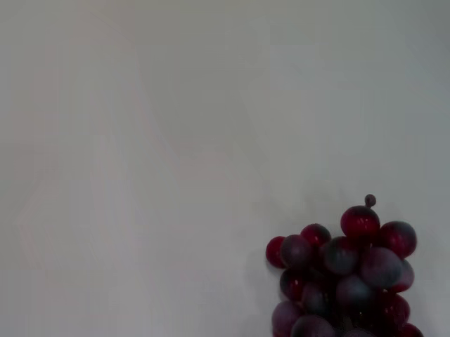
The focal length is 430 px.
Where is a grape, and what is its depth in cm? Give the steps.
Location: (397, 236)
Opposite edges: (391, 249), (406, 223)
Size in the image = √((406 − 391)² + (249 − 223)²) = 30 px
Real size ≈ 1.5 cm
Depth = focal length × real size / size in the image = 430 × 1.5 / 30 = 21.5 cm
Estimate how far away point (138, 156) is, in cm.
31.0
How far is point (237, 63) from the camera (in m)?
0.34
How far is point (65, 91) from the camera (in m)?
0.34
